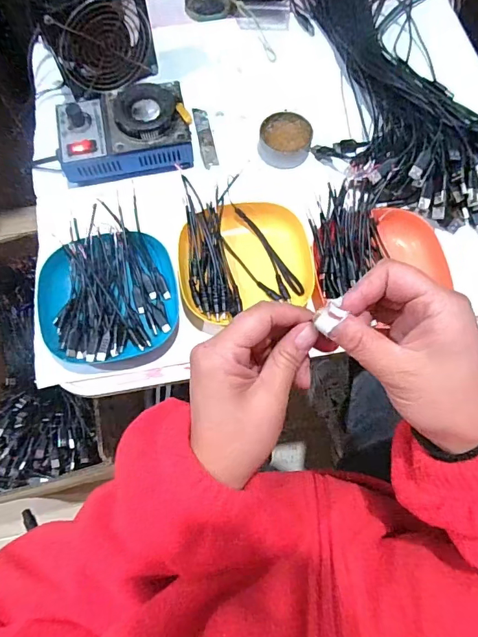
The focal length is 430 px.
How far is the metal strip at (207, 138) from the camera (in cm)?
54.2
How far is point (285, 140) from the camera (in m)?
0.515
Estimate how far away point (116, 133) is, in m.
0.478
